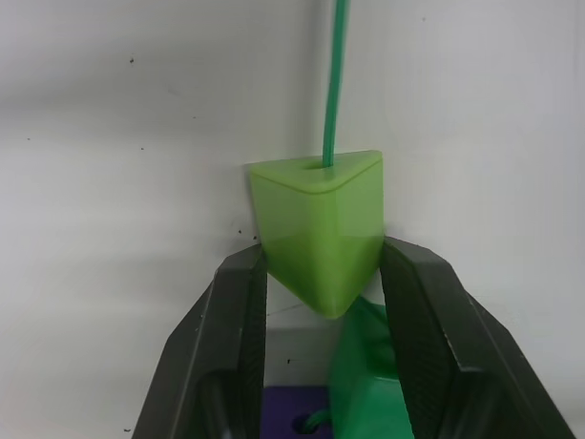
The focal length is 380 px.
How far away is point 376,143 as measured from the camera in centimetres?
9.4

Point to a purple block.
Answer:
(290, 420)

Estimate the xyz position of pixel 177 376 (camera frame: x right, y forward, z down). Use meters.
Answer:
(-0.018, 0.060, 0.025)

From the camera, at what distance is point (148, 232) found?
0.341 ft

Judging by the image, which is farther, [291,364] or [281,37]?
[291,364]

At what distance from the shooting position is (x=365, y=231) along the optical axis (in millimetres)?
86

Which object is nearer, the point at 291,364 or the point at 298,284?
the point at 298,284

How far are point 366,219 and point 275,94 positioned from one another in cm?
3.7

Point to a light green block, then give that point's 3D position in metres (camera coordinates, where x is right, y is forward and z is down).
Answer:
(320, 231), at (0.006, 0.075, 0.002)

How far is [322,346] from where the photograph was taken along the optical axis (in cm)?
11.5

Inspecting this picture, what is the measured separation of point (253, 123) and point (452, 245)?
6.4 centimetres

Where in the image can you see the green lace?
(338, 77)

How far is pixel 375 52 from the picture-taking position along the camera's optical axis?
8.5 centimetres

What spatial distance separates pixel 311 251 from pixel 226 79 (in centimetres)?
4.5

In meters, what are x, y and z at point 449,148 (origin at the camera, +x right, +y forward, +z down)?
(0.040, 0.095, -0.018)

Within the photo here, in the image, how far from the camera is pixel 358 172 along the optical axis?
79 mm

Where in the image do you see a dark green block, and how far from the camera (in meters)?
[367,383], 0.084 meters

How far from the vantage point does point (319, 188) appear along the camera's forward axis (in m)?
0.072

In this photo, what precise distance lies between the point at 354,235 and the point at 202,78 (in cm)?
5.1

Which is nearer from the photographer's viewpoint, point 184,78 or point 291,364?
point 184,78

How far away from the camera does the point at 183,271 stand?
4.23 inches
